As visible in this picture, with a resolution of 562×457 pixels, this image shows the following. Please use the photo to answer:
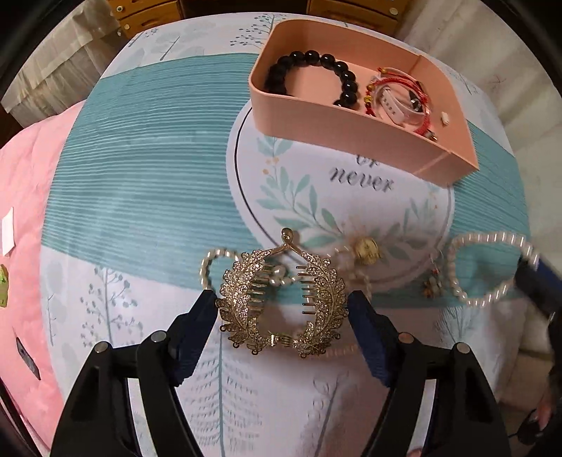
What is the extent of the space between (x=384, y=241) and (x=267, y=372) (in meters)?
0.125

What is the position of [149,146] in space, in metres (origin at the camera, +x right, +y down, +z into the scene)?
(-0.109, -0.077, 0.146)

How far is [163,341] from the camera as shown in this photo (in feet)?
0.224

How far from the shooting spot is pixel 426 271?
0.471 feet

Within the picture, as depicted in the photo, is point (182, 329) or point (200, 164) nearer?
point (182, 329)

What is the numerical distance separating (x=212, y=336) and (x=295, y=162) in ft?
0.442

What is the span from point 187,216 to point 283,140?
90mm

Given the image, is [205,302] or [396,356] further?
[205,302]

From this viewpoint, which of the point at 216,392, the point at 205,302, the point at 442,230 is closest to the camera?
the point at 205,302

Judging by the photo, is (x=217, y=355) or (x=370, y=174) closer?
(x=217, y=355)

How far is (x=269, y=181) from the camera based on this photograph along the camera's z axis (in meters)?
0.146

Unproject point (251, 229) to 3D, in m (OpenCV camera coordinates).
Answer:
(-0.018, -0.006, 0.142)

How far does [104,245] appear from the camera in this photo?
5.30 inches

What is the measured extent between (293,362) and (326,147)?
0.517ft

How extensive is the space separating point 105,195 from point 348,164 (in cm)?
20.3

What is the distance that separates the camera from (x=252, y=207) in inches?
5.65

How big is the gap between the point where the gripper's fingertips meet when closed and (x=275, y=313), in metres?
0.015

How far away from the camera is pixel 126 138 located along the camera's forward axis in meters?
0.146

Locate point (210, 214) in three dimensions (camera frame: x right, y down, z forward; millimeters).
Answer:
(-47, -16, 141)

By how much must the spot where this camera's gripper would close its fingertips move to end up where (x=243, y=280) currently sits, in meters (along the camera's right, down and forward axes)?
(-0.019, -0.012, -0.014)

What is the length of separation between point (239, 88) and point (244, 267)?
0.154m

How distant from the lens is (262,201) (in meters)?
0.144

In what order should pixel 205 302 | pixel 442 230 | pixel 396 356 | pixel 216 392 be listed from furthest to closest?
1. pixel 442 230
2. pixel 216 392
3. pixel 205 302
4. pixel 396 356

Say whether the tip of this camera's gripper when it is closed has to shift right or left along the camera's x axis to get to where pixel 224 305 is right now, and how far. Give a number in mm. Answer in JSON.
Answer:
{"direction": "left", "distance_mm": 30}

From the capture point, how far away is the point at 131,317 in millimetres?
129

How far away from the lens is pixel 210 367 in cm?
12.9

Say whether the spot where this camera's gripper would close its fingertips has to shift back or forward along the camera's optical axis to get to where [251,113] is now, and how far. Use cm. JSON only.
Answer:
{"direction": "forward", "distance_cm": 2.2}
